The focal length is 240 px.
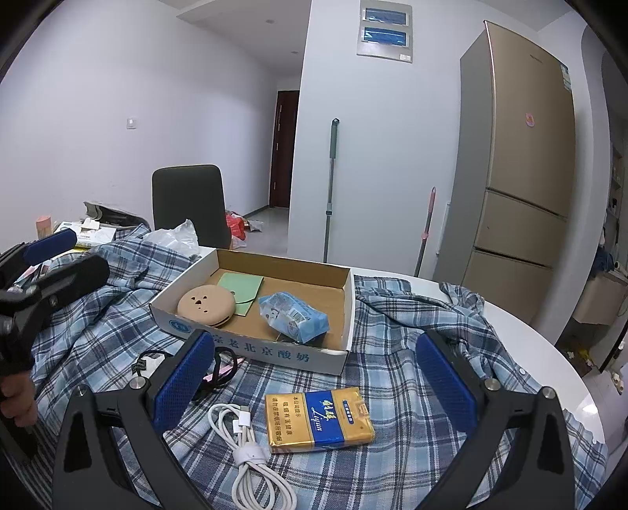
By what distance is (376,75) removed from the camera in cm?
103.6

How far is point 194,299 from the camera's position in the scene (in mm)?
306

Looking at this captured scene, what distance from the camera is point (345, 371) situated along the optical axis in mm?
245

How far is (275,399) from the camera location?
182 mm

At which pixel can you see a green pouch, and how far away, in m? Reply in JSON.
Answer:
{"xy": [241, 288], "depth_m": 0.358}

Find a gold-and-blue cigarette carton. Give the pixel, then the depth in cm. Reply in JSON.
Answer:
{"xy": [320, 418], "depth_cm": 17.1}

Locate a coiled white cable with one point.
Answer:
[247,443]

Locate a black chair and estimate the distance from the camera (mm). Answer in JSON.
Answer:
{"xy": [190, 206], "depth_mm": 1006}

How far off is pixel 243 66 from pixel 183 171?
256.1 centimetres

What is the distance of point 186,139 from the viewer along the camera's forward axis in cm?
187.6

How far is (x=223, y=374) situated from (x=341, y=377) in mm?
125

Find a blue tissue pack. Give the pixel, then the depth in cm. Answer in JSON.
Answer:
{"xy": [294, 318], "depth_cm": 24.5}

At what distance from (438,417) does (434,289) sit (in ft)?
1.011

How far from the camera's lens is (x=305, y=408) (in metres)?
0.178

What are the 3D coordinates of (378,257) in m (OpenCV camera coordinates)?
(0.403, -0.031, 1.442)

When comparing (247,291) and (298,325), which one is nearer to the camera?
(298,325)

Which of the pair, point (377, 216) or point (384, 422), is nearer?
point (384, 422)

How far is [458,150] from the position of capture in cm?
107.5

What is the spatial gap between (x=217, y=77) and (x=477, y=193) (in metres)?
2.716

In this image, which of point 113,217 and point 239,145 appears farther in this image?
point 239,145

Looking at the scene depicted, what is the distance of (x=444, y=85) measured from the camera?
0.951m

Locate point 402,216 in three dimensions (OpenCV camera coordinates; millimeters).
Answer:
(522, -264, 1319)

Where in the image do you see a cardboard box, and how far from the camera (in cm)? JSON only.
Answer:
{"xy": [251, 346], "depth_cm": 23.3}
